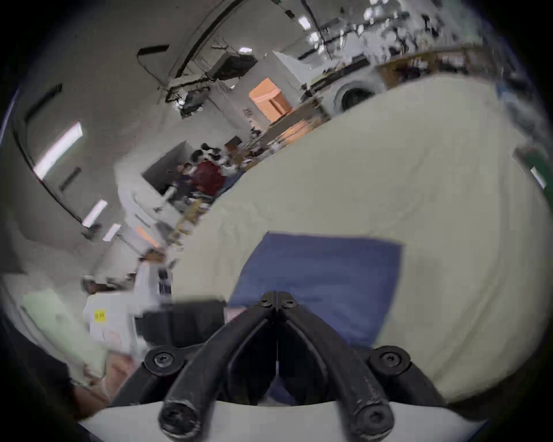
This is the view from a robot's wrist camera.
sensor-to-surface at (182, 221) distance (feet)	6.3
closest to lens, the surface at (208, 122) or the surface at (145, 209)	surface at (145, 209)
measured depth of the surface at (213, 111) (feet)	17.3
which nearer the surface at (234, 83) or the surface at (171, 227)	surface at (171, 227)
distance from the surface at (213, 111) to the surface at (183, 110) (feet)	4.3
